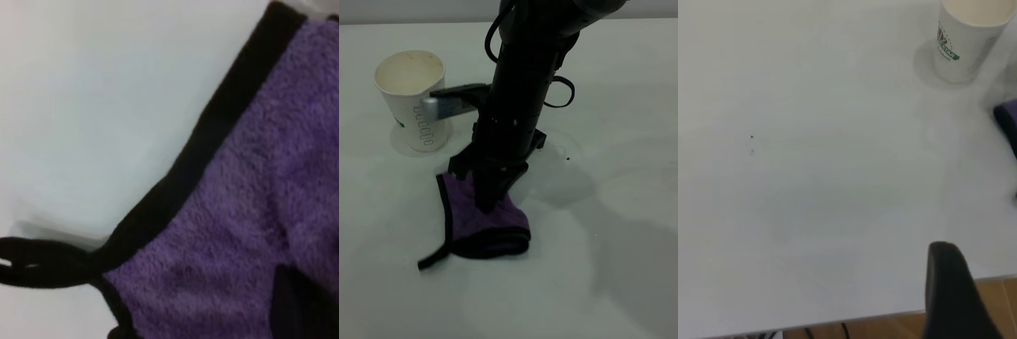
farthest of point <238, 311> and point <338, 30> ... point <238, 311>
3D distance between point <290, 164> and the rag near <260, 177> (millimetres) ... 9
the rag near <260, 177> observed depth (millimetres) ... 130
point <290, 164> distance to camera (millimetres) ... 126
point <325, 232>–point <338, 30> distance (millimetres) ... 54
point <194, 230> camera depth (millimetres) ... 139
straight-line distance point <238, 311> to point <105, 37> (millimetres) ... 97
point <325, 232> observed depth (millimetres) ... 125
